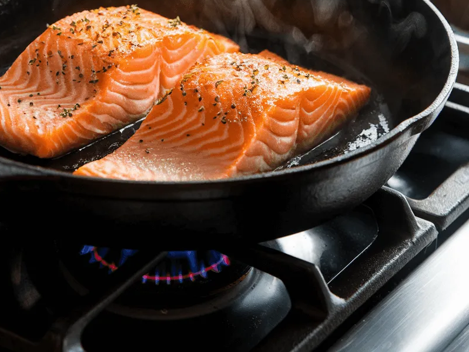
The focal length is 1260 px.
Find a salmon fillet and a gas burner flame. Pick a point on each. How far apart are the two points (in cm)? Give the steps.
Salmon fillet: at (233, 121), depth ≈ 65.1 cm
Gas burner flame: at (167, 268), depth ≈ 59.8 cm
Difference across the image ≈ 7.5 cm
Depth difference = 65.1 - 59.8 = 5.3 cm
Distance = √(difference across the image² + depth difference²) = √(7.5² + 5.3²) = 9.2 cm
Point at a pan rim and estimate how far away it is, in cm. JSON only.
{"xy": [183, 186], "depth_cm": 52.5}
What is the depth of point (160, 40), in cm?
71.4
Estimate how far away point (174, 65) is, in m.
0.72
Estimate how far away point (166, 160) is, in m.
0.64
